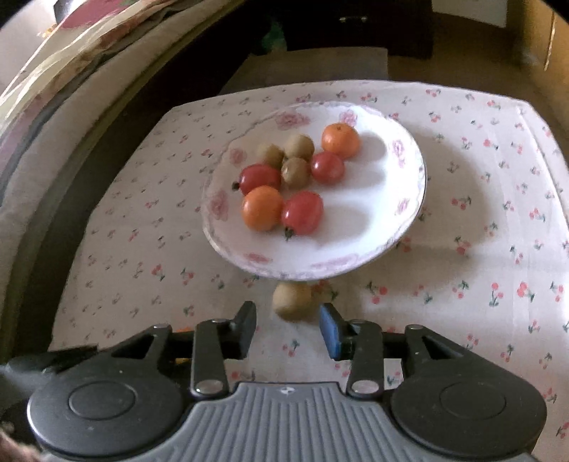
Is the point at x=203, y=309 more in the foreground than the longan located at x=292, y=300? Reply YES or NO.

NO

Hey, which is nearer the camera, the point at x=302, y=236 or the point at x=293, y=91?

point at x=302, y=236

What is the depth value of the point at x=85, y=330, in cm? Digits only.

23.0

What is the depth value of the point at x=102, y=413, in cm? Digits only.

3.8

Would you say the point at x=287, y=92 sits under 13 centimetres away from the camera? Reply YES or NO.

NO

